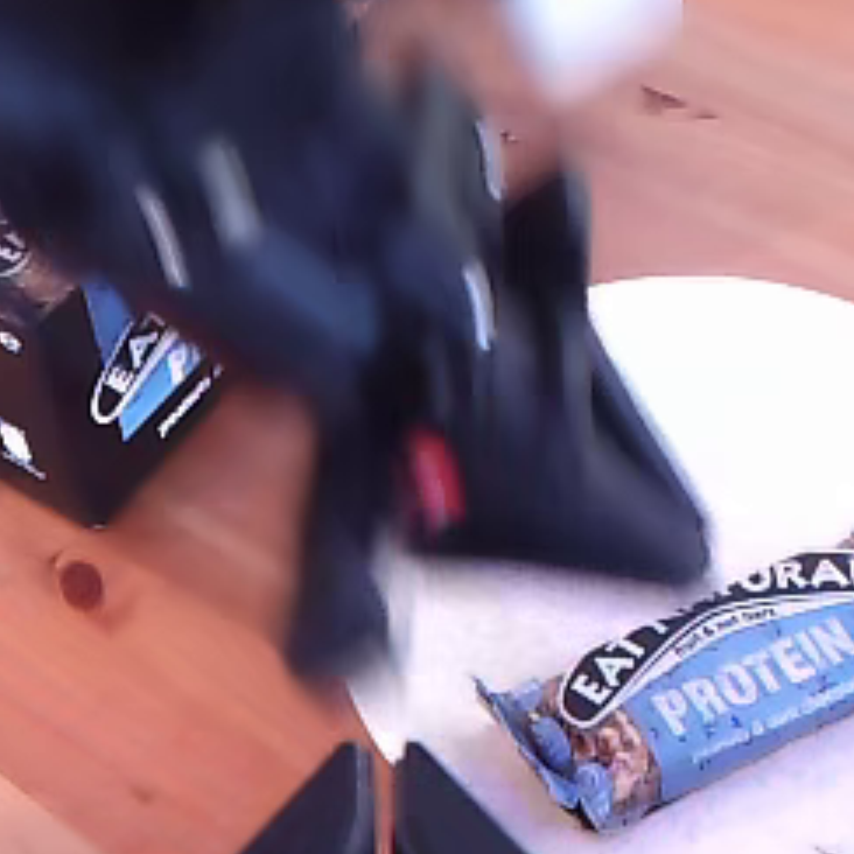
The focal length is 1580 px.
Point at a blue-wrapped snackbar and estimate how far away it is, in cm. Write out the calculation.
Pixel: (817, 635)
Endpoints: (729, 590), (791, 739)
Apparent size = √((791 - 729)² + (739 - 590)²) = 161 px
Actual size ≈ 3.9 cm
Distance from the camera = focal length · actual size / apparent size = 1580 · 3.9 / 161 = 38.3 cm
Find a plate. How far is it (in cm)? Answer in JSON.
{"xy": [817, 418], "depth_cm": 44.7}
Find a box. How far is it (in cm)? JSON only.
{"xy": [64, 390], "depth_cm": 40.7}
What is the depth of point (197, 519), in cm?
45.8
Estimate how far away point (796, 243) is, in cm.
51.1
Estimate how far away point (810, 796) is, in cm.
38.5
